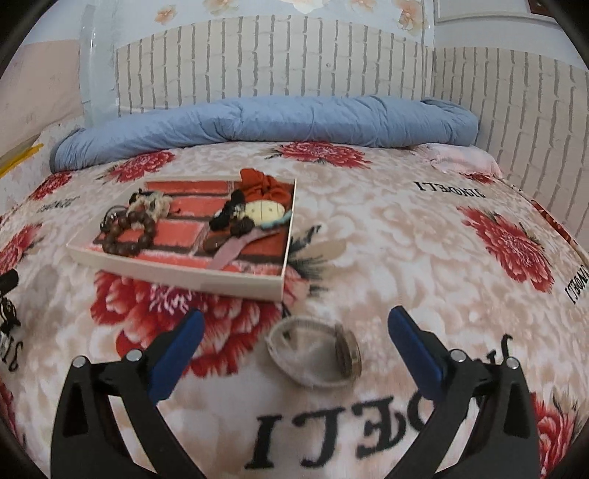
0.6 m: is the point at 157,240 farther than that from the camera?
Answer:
nope
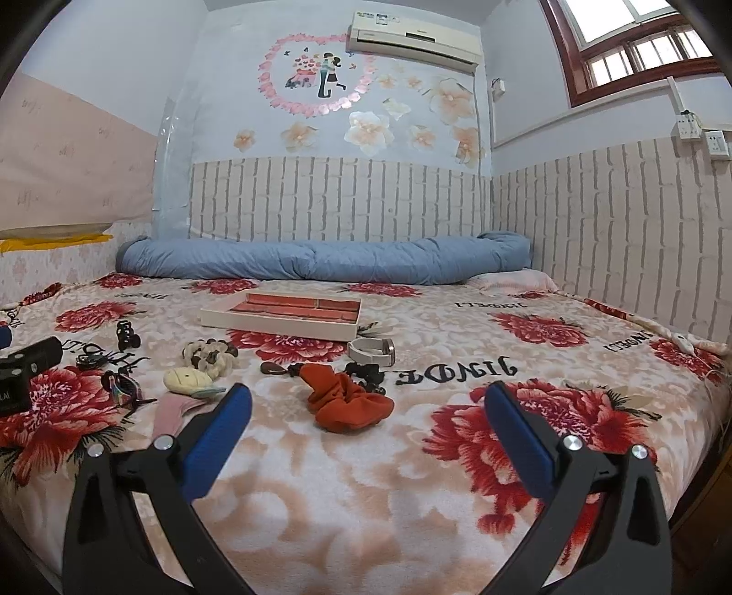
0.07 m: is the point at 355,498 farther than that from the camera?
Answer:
yep
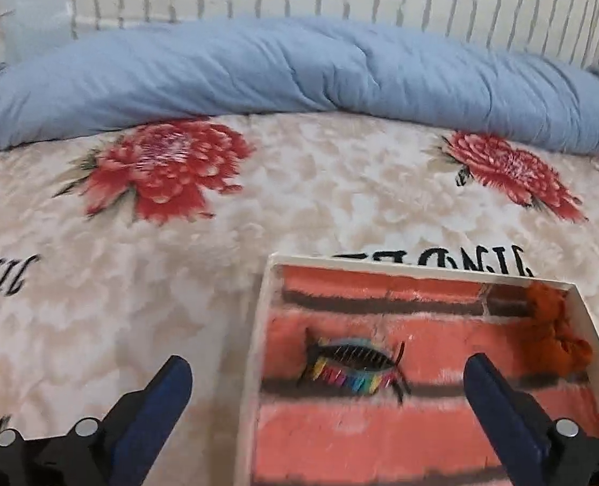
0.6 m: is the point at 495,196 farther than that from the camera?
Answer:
nope
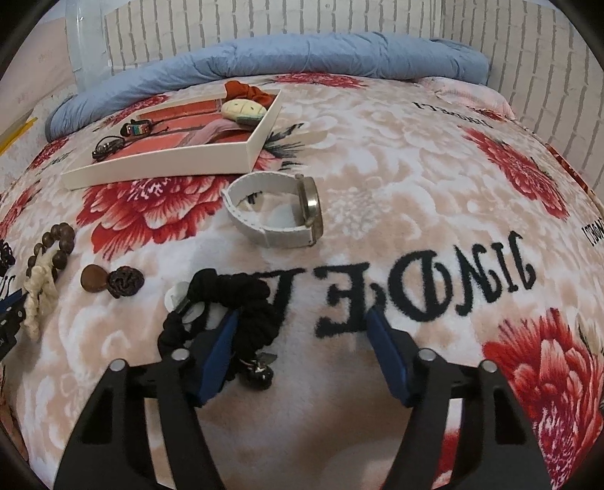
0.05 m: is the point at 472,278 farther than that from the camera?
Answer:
yep
